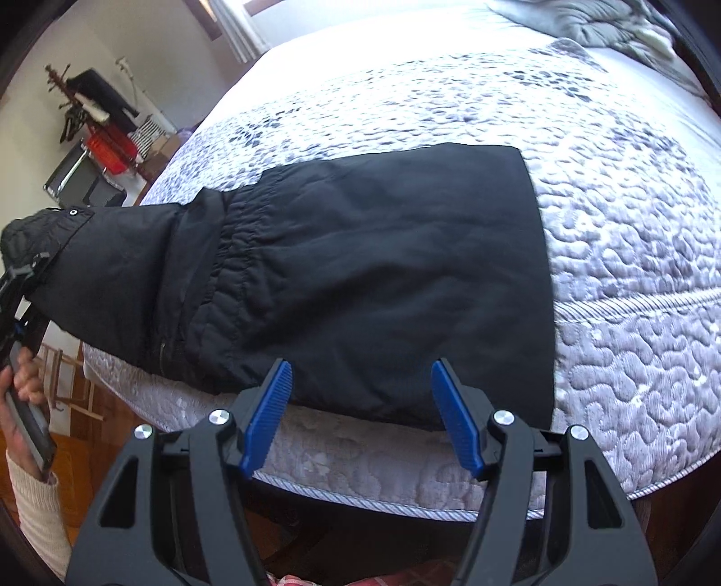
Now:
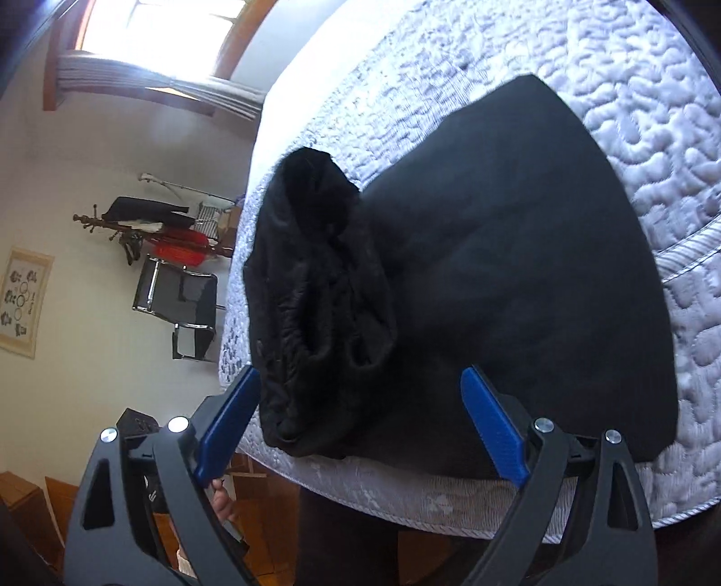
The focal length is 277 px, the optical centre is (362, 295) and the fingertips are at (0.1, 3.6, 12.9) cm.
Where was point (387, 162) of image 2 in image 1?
[361, 154]
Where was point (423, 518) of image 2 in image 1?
[295, 478]
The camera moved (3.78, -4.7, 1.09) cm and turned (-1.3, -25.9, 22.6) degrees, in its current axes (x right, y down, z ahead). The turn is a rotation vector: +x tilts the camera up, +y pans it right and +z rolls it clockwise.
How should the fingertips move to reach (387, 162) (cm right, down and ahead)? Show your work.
Same point in image 1: (361, 154)
Lens distortion: too large to triangulate
Depth by eye ~ 28.4 cm
Right of the camera ~ 2.9 cm
Down from the camera ~ -14.9 cm
Offset = (right, down, depth) - fingertips = (2.9, -14.9, 28.4) - (0.1, 3.6, 12.9) = (2.8, -18.5, 15.5) cm
Between the fingers? no
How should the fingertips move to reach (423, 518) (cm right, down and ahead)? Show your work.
Same point in image 1: (295, 478)
Lens distortion: too large to triangulate
Depth by eye ~ 16.9 cm
Right of the camera ~ 5.1 cm
Down from the camera ~ 18.4 cm
Offset = (right, down, depth) - fingertips = (5.1, 18.4, 16.9) - (0.1, 3.6, 12.9) = (5.0, 14.8, 4.0) cm
Between the fingers? no
